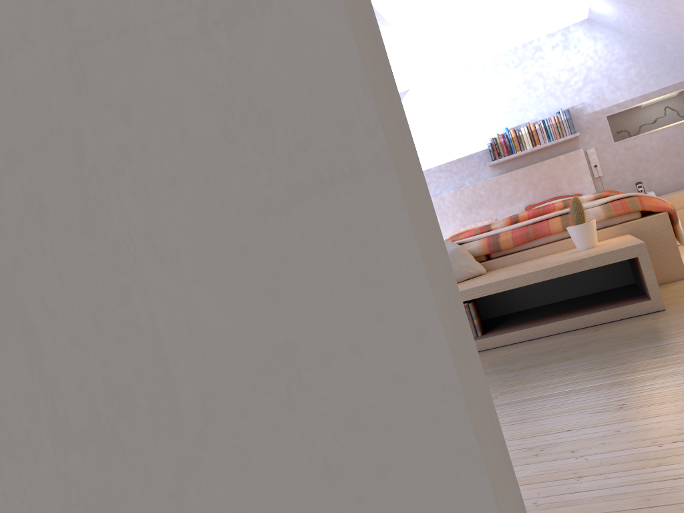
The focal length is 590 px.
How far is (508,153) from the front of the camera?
237 inches

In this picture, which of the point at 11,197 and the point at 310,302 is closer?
the point at 310,302

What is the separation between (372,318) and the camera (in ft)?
3.05

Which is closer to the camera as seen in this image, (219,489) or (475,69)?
(219,489)

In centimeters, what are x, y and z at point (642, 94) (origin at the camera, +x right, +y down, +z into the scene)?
(292, -157, 574)

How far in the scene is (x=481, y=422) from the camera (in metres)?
0.96

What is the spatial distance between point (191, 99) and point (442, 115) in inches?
225

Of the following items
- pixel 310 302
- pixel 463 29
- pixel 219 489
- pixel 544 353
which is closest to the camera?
pixel 310 302

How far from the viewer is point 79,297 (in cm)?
112

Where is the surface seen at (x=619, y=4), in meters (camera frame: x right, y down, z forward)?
(2.37, -2.15, 5.06)

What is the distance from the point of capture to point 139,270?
1.07 m

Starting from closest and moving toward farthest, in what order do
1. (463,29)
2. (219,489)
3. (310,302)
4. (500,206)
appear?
(310,302)
(219,489)
(463,29)
(500,206)

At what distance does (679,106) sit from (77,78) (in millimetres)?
6284

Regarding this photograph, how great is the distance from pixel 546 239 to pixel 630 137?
3.10 m

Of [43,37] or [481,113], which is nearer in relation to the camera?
[43,37]

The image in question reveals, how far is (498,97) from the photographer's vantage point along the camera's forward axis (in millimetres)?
6193

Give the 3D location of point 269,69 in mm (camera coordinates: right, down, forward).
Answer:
(-116, -299, 949)

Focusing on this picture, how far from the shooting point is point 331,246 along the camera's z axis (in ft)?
3.09

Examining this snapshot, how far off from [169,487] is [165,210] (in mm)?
510

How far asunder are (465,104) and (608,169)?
1.59 metres

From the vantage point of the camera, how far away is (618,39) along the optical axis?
227 inches

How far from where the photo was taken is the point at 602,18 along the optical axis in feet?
18.4

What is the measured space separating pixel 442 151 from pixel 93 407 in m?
5.71
